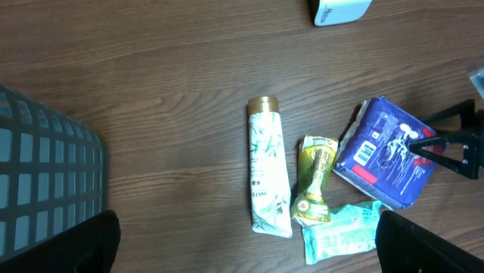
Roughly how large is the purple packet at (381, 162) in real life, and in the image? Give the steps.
Physical size ≈ 13.4 cm
Opposite edges: (363, 192), (412, 115)
Size in pixels = sqrt((412 - 363)^2 + (192 - 115)^2) = 91 px
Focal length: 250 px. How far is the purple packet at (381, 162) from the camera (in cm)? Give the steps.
Distance = focal length * physical size / size in pixels = 250 * 13.4 / 91 = 36.8 cm
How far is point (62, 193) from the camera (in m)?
0.271
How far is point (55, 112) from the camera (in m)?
0.278
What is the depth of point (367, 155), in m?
0.354
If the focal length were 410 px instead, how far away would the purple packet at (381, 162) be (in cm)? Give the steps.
Distance = focal length * physical size / size in pixels = 410 * 13.4 / 91 = 60.4 cm
